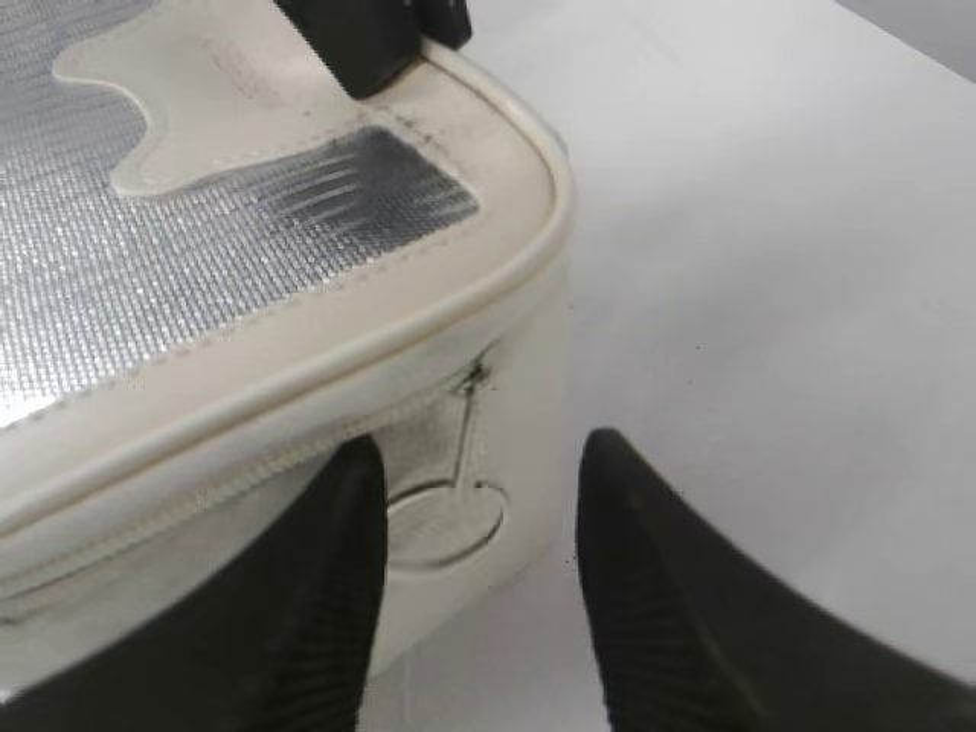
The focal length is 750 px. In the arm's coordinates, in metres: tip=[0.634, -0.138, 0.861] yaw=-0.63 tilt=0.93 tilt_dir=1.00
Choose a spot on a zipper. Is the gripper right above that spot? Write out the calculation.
Zipper: pixel (28, 590)
Where the gripper would land: (508, 619)
Offset right in the picture ≈ -0.063 m
Offset up in the picture ≈ -0.015 m (measured parallel to the ground, though from here the point appears above the landing spot)
Picture right, in the arm's axes = (cos(yaw), sin(yaw)) = (cos(-0.63), sin(-0.63)) = (0.808, -0.589)
Picture up, in the arm's axes = (-sin(yaw), cos(yaw)) = (0.589, 0.808)
Move = offset right × picture right + offset up × picture up = -0.063 × (0.808, -0.589) + (-0.015) × (0.589, 0.808) = (-0.060, 0.025) m
Goal = tip + move = (0.634, -0.138) + (-0.060, 0.025) = (0.574, -0.113) m
Distance to move = √((-0.060)² + 0.025²) = 0.065 m
Lined up (within 0.02 m)? 0.065 ≥ 0.02, so no
